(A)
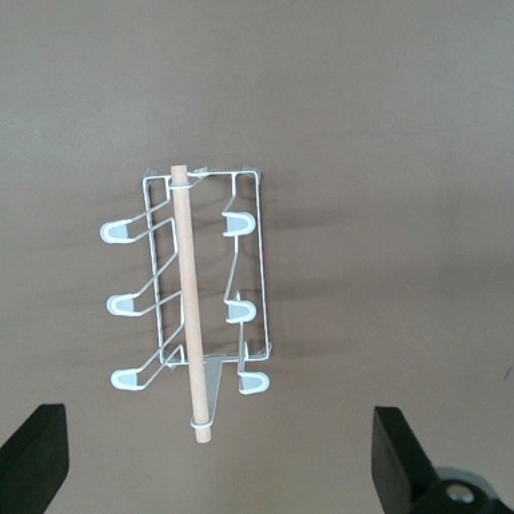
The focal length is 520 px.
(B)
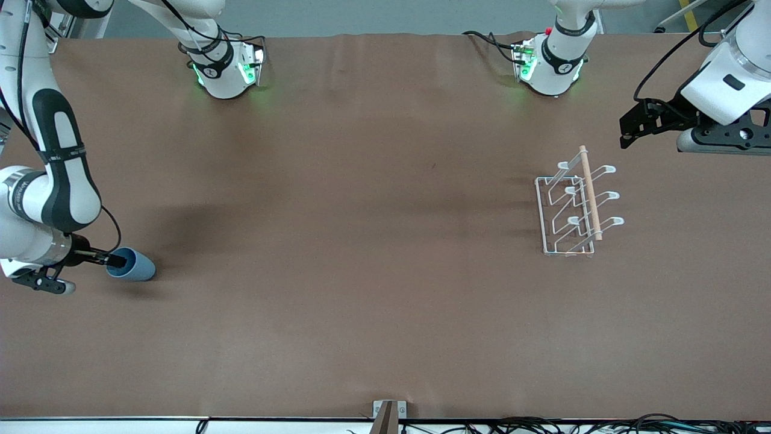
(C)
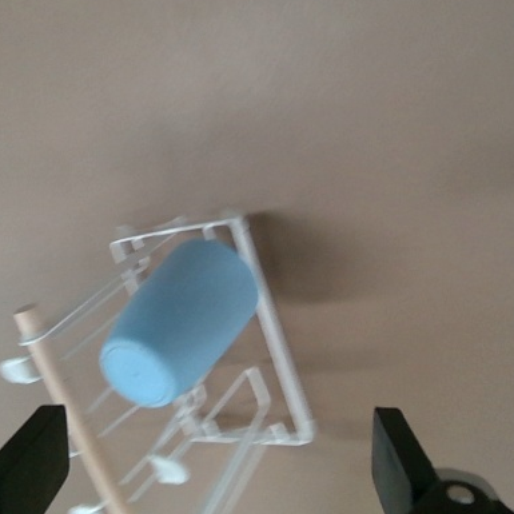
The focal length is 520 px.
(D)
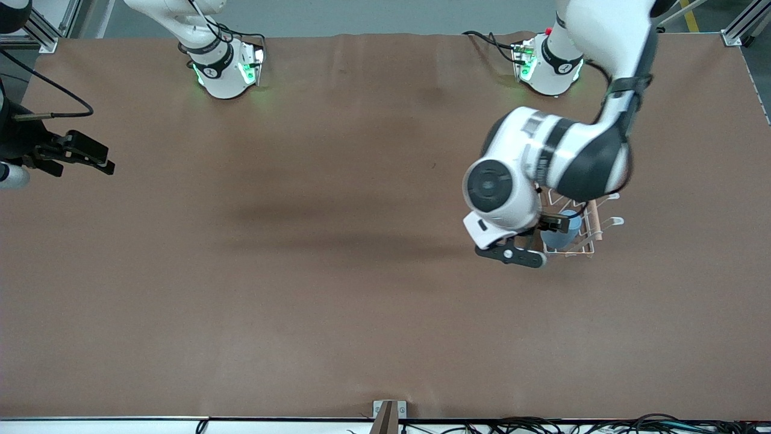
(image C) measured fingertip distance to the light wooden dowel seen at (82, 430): 202 millimeters
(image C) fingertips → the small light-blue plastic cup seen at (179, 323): 152 millimeters
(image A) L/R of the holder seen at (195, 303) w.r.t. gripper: left
